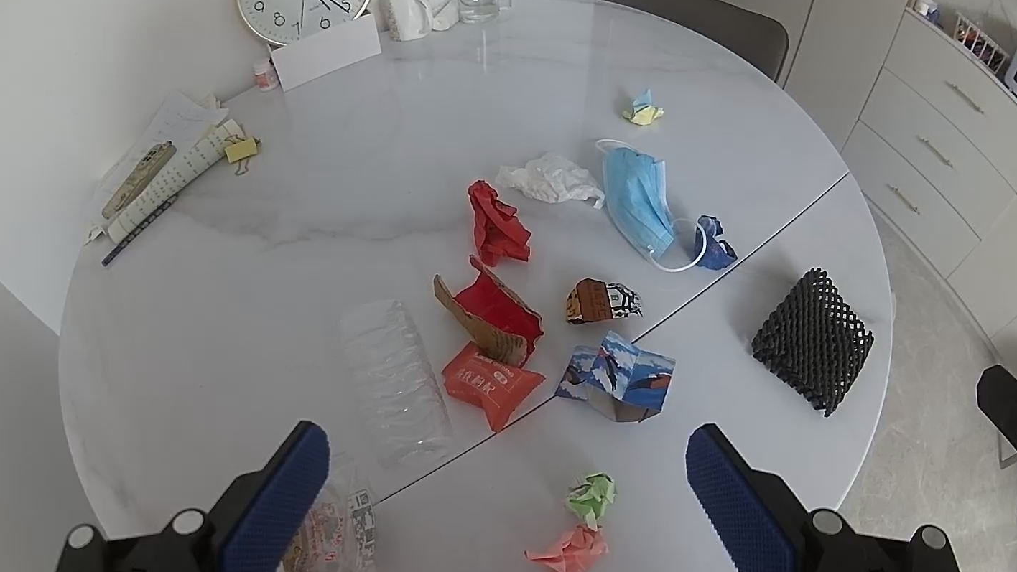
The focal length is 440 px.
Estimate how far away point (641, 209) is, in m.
0.410
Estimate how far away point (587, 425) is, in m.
0.337
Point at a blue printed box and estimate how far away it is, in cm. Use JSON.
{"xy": [620, 374], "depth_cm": 31.7}
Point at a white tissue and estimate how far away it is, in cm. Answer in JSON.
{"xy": [549, 179], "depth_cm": 44.1}
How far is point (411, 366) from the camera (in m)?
0.367
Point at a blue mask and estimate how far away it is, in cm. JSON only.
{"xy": [635, 202], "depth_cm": 41.0}
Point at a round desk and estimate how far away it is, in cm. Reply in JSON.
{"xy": [242, 303], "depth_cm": 40.8}
